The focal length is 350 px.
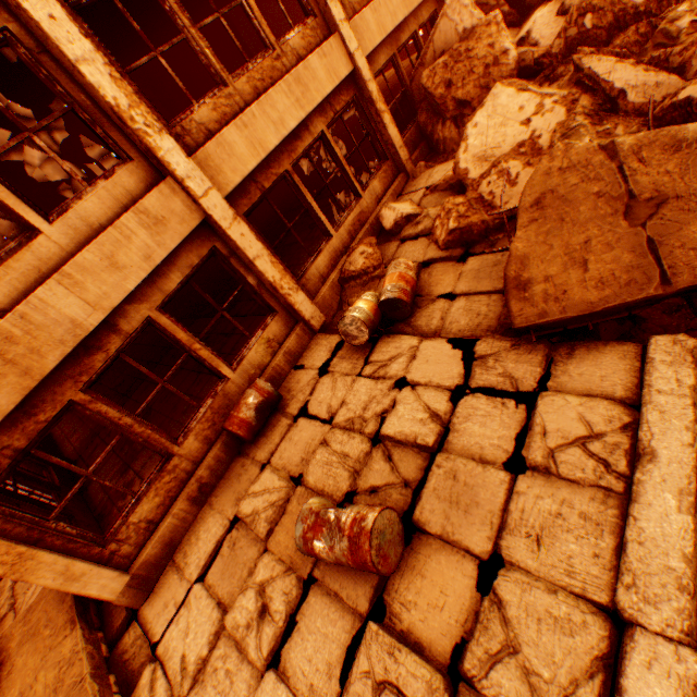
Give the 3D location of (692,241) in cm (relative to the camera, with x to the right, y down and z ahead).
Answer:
(306, -95, 310)

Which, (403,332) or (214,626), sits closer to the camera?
(214,626)

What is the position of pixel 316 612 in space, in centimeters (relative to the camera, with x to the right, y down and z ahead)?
(-32, 263, 347)

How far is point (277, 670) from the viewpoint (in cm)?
333

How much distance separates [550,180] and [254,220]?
1195 cm

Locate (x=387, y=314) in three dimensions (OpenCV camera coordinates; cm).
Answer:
(63, -56, 570)

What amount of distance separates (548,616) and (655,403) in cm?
193

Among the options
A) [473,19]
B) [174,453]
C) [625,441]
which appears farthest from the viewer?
[473,19]

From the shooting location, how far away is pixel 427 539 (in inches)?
131

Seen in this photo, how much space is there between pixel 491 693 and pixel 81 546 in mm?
4844

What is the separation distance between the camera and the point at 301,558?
154 inches

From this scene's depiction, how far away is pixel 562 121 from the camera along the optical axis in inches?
213

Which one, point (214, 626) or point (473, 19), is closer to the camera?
point (214, 626)

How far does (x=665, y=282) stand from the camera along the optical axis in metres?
3.15

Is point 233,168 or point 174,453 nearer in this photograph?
point 174,453

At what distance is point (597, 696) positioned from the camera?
2.14m

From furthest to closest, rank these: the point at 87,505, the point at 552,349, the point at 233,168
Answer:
the point at 87,505
the point at 233,168
the point at 552,349

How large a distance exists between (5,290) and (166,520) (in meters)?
3.57

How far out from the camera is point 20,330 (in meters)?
3.87

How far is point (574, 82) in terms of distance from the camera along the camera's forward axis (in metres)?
5.46

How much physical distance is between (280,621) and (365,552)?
58.6 inches

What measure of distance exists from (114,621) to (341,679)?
3825 millimetres

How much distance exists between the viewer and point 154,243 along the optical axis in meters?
4.79
